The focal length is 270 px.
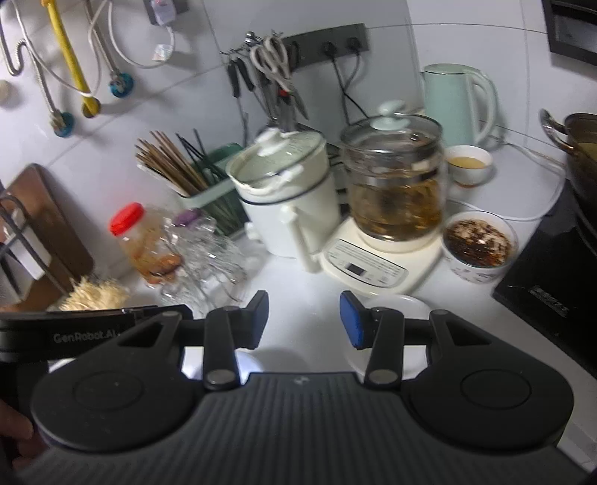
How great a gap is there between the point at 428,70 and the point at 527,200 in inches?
14.78

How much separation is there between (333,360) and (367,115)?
68.7cm

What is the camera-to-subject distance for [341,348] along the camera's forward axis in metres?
0.349

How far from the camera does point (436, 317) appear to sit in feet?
0.271

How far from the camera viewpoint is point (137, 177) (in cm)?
53.4

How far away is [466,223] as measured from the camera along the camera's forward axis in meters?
0.391

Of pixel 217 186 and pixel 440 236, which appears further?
pixel 217 186

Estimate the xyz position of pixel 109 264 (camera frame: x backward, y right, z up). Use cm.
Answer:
(-57.4, -49.1, -9.1)

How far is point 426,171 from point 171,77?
0.530 m

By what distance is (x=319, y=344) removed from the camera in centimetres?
36.2

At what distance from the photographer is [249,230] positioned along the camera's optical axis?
538 mm

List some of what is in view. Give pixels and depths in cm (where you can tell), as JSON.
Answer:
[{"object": "green kettle", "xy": [457, 101], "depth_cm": 51.6}, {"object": "white bowl", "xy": [248, 363]}]

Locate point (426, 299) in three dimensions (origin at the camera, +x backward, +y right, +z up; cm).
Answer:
(-36.7, 18.2, -10.3)

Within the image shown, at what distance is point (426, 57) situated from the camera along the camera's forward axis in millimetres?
720

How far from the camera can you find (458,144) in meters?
0.571

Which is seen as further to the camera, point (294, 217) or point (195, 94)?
point (195, 94)

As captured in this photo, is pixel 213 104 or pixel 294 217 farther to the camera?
pixel 213 104

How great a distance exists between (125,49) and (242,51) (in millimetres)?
257
